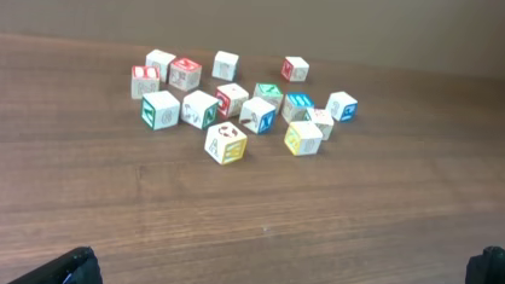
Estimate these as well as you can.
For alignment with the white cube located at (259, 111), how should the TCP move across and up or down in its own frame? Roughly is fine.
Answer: 4 cm left; 11 cm down
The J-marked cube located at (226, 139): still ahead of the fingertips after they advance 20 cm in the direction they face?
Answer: yes
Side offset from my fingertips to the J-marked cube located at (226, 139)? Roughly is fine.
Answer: 7 cm left
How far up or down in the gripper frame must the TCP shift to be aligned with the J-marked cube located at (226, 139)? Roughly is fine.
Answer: 11 cm down
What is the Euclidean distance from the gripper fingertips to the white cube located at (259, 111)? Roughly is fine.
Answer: 37 cm
